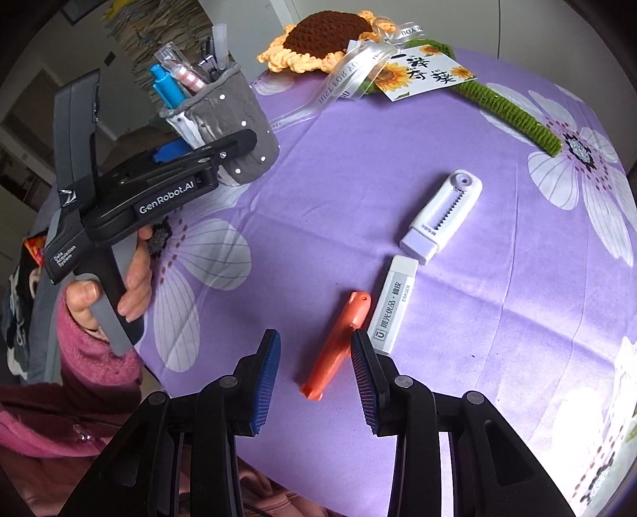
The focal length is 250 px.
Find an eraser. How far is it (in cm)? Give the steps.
Position in the image: (392, 306)
Edge pixels: (377, 299), (406, 309)
Size in pixels = √((406 - 377)² + (309 - 299)²) = 31 px
True size ≈ 1.7 cm
Distance from the camera = focal length · true size / size in pixels = 250 · 1.7 / 31 = 13.7 cm
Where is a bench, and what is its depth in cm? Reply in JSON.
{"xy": [458, 131], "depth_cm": 16.7}
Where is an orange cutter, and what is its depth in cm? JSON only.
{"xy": [338, 346], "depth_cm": 12.8}
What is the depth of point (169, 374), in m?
0.162
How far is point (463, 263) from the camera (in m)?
0.131
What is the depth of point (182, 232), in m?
0.210
